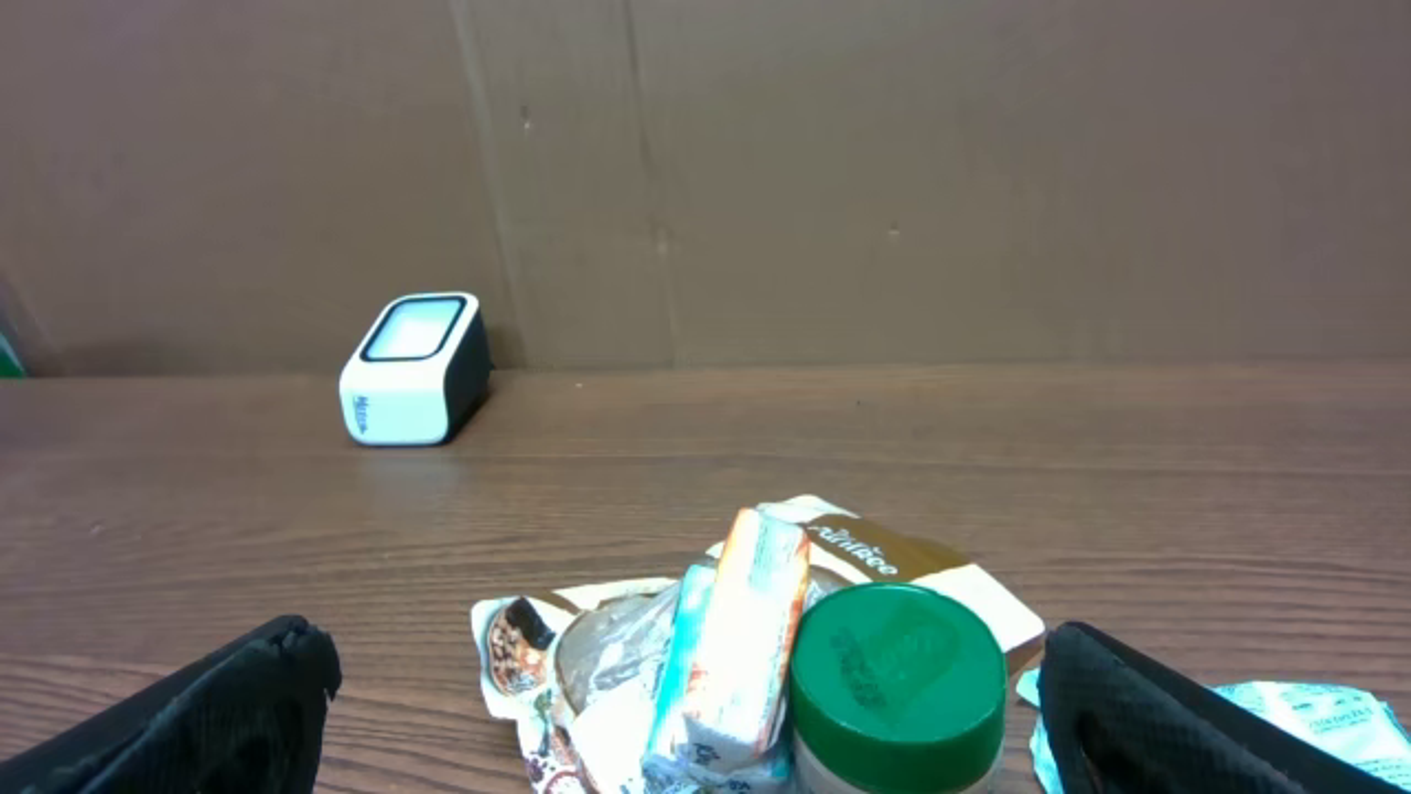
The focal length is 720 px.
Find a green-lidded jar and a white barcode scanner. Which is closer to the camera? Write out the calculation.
Green-lidded jar: pixel (896, 676), depth ≈ 21.2 cm
White barcode scanner: pixel (413, 369), depth ≈ 54.7 cm
Comparison: 21.2 < 54.7
Closer to the camera: green-lidded jar
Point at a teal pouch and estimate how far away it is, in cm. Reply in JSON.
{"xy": [1323, 717], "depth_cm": 24.5}
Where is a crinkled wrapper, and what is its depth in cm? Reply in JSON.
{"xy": [572, 660], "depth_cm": 30.1}
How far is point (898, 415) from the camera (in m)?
0.529
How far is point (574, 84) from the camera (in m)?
0.567
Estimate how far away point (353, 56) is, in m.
0.596
